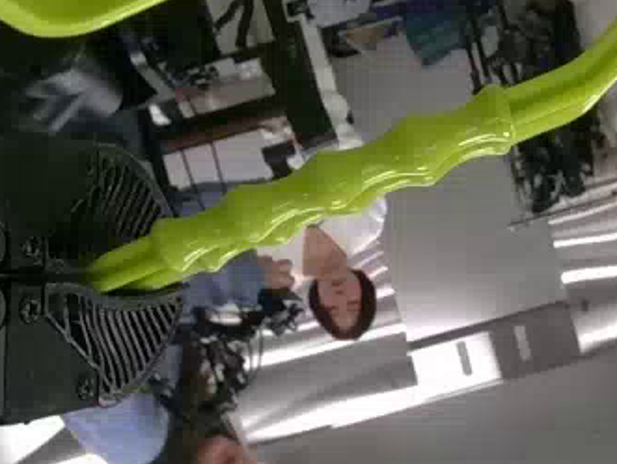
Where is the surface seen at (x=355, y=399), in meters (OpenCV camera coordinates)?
(0.264, 0.945, 4.080)

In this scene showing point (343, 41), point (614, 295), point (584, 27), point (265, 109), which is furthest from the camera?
point (343, 41)

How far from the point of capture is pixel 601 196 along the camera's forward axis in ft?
12.136

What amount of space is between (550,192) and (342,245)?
4.480 feet

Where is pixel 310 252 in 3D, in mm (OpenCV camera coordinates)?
(11, 68, 2375)

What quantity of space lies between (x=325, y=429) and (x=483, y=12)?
2.431 m

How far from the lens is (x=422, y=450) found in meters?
3.949

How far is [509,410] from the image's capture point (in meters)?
4.132

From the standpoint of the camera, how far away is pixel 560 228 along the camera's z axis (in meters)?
3.766

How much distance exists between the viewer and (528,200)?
339.2 centimetres

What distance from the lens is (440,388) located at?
4003 mm

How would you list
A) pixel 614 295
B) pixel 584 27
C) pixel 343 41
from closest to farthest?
pixel 584 27 < pixel 614 295 < pixel 343 41

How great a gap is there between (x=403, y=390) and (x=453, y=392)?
28.1 cm

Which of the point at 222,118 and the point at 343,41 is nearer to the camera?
the point at 222,118

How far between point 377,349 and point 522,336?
0.806 meters

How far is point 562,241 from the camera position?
3780 mm

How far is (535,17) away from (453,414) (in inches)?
93.78

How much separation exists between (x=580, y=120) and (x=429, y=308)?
155.9 cm

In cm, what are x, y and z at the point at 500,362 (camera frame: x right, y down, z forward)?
(106.3, 72.4, 393.9)

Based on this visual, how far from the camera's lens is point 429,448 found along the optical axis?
12.961 ft

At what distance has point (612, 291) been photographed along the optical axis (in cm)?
381.2

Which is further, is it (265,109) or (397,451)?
(397,451)

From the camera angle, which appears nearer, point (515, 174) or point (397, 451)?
point (515, 174)
